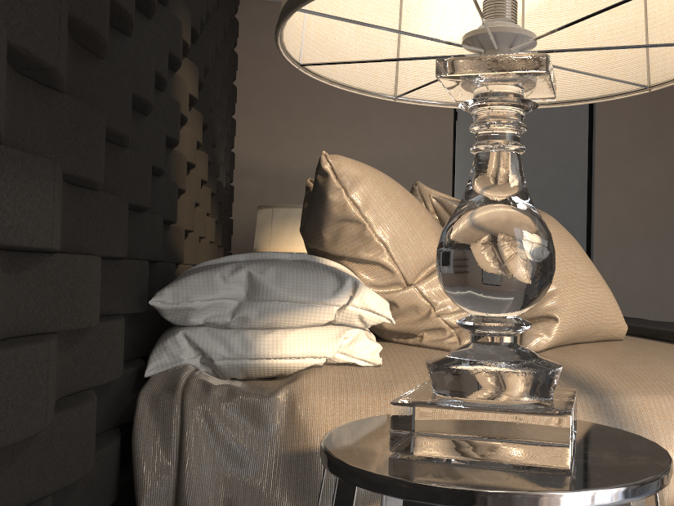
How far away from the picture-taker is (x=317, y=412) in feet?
4.11

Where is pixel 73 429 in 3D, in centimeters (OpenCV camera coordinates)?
(-34, 23, 97)

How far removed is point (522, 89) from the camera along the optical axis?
73 cm

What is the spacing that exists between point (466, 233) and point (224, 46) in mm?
3093

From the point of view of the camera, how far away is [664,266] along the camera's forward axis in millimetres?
4777

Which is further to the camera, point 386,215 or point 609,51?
point 386,215

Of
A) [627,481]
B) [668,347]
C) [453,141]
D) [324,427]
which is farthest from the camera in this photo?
[453,141]

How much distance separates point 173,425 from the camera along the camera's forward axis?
121 cm

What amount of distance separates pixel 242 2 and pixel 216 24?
177cm

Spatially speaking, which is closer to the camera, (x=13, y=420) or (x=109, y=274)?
(x=13, y=420)

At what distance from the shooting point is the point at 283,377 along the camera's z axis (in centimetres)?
144

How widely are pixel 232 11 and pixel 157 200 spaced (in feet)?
7.86

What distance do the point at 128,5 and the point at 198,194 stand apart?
1202mm

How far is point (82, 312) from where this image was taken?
38.7 inches

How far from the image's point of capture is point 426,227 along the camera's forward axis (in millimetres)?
1664

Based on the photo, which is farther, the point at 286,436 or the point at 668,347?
the point at 668,347

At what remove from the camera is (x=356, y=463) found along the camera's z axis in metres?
0.66

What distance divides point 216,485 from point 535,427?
70cm

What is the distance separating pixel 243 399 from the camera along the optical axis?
1256mm

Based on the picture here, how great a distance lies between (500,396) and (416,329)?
0.94 meters

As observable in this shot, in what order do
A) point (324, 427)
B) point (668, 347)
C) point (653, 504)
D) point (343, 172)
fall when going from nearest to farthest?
point (653, 504) < point (324, 427) < point (343, 172) < point (668, 347)

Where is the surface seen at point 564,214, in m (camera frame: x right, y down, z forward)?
(1.55, -0.26, 4.79)

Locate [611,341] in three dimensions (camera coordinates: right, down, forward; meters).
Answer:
(0.73, 0.24, 1.86)
